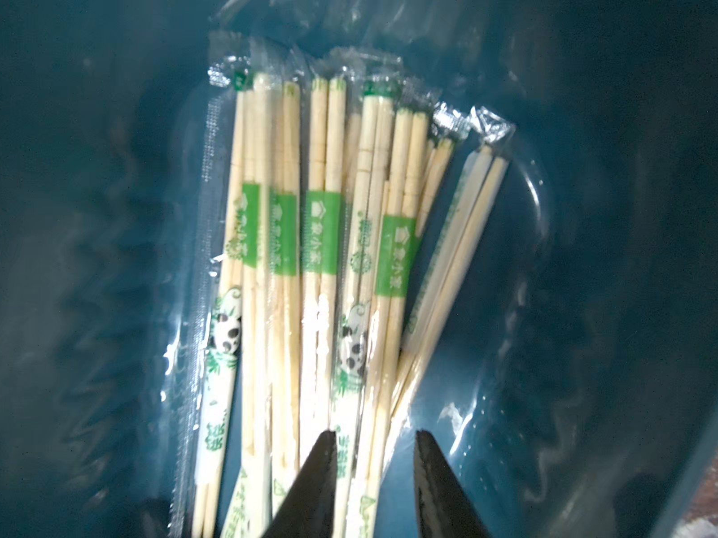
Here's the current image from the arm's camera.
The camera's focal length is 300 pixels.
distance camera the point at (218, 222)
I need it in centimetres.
11.7 centimetres.
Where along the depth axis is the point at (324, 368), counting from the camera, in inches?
4.6 inches.
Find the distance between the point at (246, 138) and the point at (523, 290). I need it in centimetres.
11.2 centimetres.
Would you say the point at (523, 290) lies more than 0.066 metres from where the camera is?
Yes.
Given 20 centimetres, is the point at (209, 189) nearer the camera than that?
Yes.
